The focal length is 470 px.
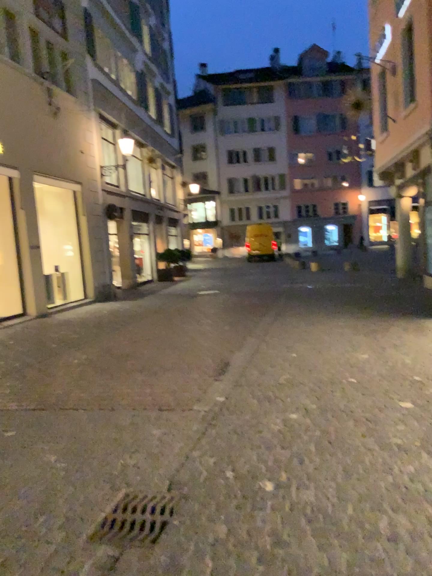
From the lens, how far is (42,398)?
4.58 m

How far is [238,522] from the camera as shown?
91.7 inches

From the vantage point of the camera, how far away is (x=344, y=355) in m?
4.98

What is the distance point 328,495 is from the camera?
2469 mm

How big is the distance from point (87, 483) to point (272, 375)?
89.3 inches

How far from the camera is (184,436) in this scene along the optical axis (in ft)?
11.4

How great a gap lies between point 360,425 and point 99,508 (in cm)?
185

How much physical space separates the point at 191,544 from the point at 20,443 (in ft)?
6.16

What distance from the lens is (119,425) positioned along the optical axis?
3775 millimetres

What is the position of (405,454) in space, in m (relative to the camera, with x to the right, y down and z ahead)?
(1.16, 1.05, 2.87)

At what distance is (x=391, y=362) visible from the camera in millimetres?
4621

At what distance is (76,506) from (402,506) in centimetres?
171

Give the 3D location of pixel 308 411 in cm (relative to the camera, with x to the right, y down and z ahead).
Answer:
(73, 102, 371)

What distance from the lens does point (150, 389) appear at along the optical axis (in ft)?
15.1

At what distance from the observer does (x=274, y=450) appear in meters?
3.11

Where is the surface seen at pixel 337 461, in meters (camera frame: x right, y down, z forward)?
(0.74, 1.09, 2.85)
